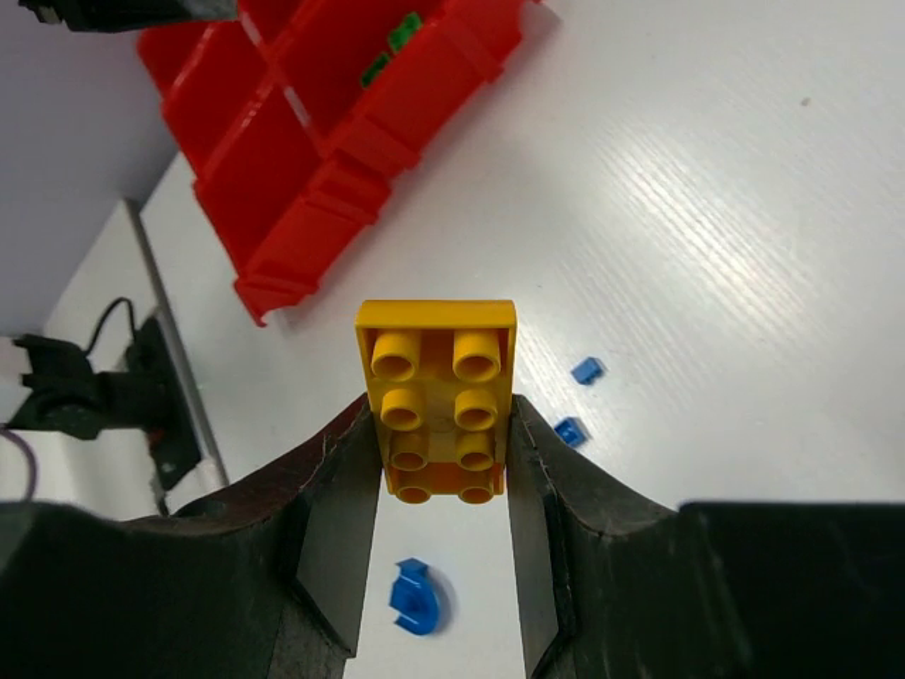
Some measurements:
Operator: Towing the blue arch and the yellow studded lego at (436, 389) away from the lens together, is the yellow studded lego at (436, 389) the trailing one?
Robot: yes
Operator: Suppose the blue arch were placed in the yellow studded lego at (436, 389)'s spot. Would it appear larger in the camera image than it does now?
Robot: yes
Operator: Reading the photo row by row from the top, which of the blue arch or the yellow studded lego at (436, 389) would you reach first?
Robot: the yellow studded lego
